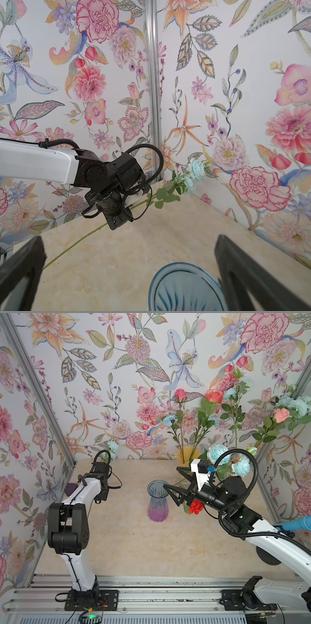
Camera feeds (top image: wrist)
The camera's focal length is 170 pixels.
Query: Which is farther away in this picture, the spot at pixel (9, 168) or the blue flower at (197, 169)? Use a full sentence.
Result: For the spot at pixel (9, 168) versus the blue flower at (197, 169), the deeper object is the blue flower at (197, 169).
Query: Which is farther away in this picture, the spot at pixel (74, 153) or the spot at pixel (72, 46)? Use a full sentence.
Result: For the spot at pixel (74, 153) versus the spot at pixel (72, 46), the deeper object is the spot at pixel (72, 46).
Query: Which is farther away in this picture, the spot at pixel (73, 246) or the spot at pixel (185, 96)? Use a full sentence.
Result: For the spot at pixel (73, 246) versus the spot at pixel (185, 96), the deeper object is the spot at pixel (185, 96).
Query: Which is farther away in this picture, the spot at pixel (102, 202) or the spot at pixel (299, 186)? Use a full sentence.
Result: For the spot at pixel (102, 202) versus the spot at pixel (299, 186), the deeper object is the spot at pixel (299, 186).
